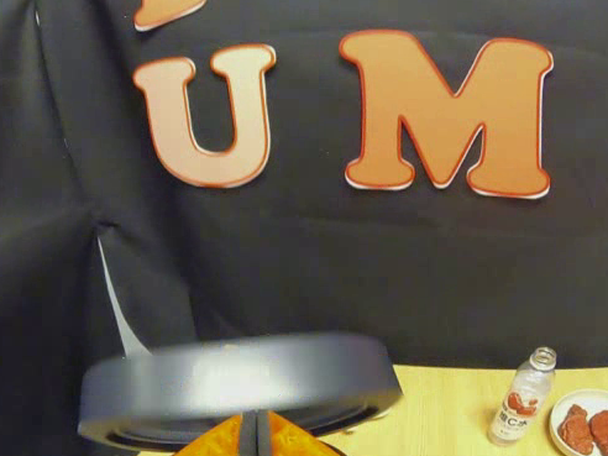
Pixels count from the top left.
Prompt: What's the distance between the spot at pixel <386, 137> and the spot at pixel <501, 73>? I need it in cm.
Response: 23.4

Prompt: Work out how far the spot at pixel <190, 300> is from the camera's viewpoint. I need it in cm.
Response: 103.2

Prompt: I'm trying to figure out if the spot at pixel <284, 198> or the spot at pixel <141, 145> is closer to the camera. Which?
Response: spot at pixel <284, 198>

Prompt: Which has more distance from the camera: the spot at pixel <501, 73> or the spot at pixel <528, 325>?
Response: spot at pixel <528, 325>

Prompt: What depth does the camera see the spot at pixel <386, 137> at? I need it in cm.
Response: 62.8

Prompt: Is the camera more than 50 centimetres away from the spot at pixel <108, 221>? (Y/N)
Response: Y

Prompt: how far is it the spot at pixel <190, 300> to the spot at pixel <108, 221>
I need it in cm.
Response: 33.5

